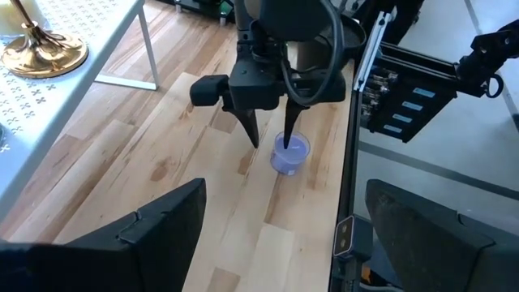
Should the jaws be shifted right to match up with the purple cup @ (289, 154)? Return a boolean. true
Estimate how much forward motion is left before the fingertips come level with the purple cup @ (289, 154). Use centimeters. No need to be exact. Approx. 25 cm.
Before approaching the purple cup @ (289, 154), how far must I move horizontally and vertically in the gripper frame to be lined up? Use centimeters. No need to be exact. Right: 3 cm; down: 8 cm.
